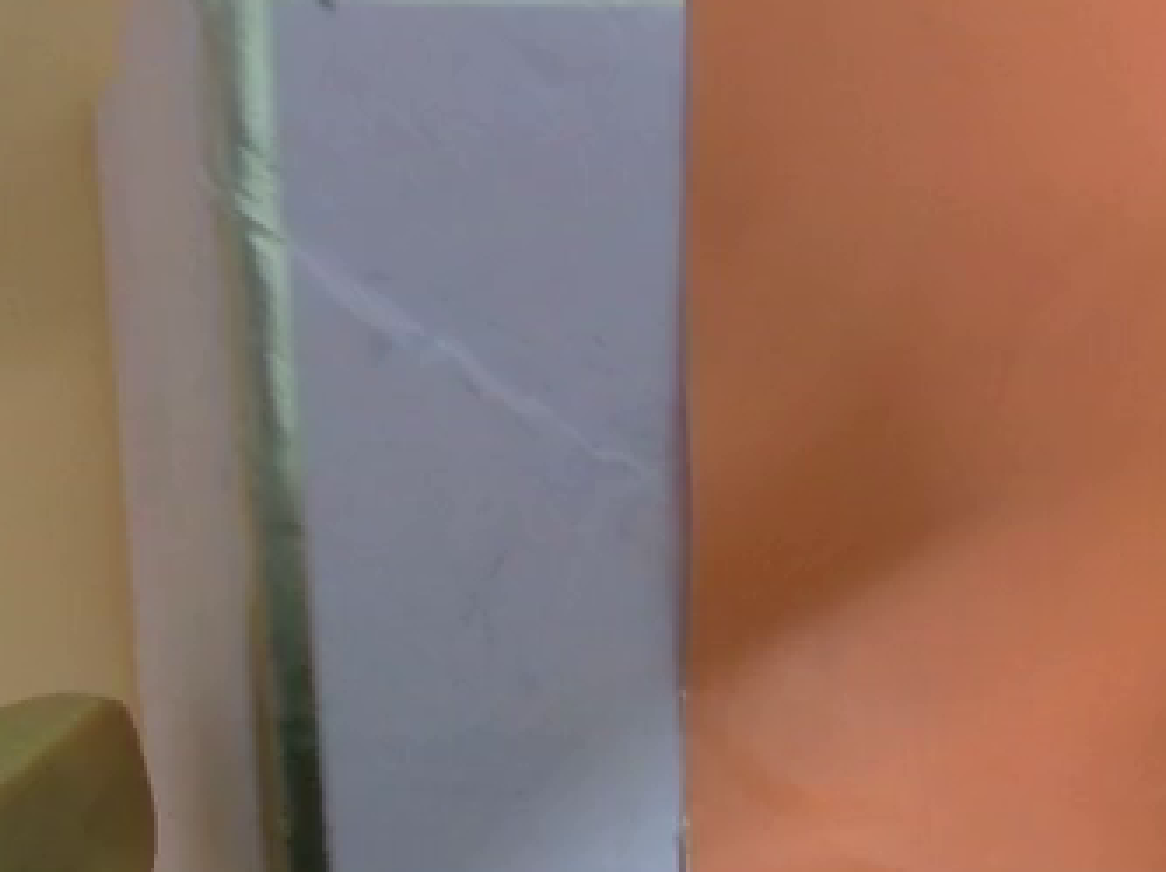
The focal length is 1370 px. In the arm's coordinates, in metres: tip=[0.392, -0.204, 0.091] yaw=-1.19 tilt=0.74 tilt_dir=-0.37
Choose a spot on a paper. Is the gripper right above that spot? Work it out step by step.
Paper: pixel (1115, 292)
Going straight down, the gripper lands at: (691, 724)
Gap right in the picture: about 0.040 m
Gap up in the picture: about 0.031 m
Picture right, in the arm's axes = (cos(yaw), sin(yaw)) = (cos(-1.19), sin(-1.19)) = (0.372, -0.928)
Picture up, in the arm's axes = (-sin(yaw), cos(yaw)) = (0.928, 0.372)
Move = gap right * picture right + gap up * picture up = 0.040 * (0.372, -0.928) + 0.031 * (0.928, 0.372) = (0.044, -0.026) m
Goal = tip + move = (0.392, -0.204) + (0.044, -0.026) = (0.436, -0.230) m
Length of the move = sqrt(0.044^2 + (-0.026)^2) = 0.051 m
Lined up (within 0.02 m)? 0.051 >= 0.02, so no
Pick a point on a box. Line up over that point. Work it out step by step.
Box: pixel (488, 534)
Going straight down, the gripper lands at: (691, 724)
Gap right in the picture: about -0.017 m
Gap up in the picture: about 0.015 m
Picture right, in the arm's axes = (cos(yaw), sin(yaw)) = (cos(-1.19), sin(-1.19)) = (0.372, -0.928)
Picture up, in the arm's axes = (-sin(yaw), cos(yaw)) = (0.928, 0.372)
Move = gap right * picture right + gap up * picture up = -0.017 * (0.372, -0.928) + 0.015 * (0.928, 0.372) = (0.008, 0.021) m
Goal = tip + move = (0.392, -0.204) + (0.008, 0.021) = (0.400, -0.183) m
Length of the move = sqrt(0.008^2 + 0.021^2) = 0.022 m
Already lined up (within 0.02 m)? 0.022 >= 0.02, so no
